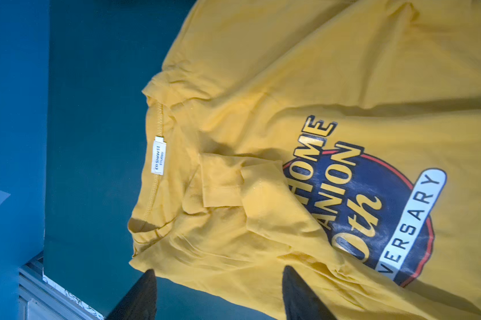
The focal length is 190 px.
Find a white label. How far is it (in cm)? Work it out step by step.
Location: (430, 183)
Edges: (383, 274), (437, 169)
Size in the image = sqrt((437 - 383)^2 + (274 - 169)^2) = 118 px
Physical size ≈ 10.5 cm
Distance = focal length * physical size / size in the image = 190 * 10.5 / 118 = 16.9 cm
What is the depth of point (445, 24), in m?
0.149
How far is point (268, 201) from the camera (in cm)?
19.6
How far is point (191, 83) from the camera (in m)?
0.220
